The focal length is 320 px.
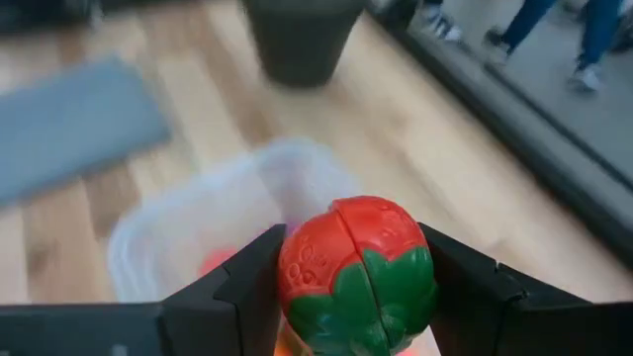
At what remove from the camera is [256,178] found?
18.7cm

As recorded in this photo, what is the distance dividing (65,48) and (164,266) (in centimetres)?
31.7

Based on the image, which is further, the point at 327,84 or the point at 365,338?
the point at 327,84

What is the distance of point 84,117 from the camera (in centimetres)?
27.1

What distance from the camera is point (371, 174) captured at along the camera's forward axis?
29.0 centimetres

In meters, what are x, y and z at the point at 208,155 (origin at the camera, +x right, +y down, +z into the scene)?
(-0.097, -0.021, 0.284)

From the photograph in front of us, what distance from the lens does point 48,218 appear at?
0.239m

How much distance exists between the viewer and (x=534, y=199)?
11.52 inches

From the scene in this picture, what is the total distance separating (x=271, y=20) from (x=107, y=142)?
169mm

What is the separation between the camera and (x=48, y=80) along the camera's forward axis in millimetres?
284

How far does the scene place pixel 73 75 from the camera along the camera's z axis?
0.948ft

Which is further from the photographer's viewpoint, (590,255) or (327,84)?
(327,84)

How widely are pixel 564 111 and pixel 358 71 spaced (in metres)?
1.960

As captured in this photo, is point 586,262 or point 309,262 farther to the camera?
point 586,262

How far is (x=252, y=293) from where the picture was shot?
0.071 m

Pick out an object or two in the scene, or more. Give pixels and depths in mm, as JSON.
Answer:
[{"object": "tub", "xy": [177, 232], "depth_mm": 163}]

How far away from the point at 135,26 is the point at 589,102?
2333mm

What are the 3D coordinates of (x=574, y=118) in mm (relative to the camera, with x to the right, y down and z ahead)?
(1415, -340, 1757)
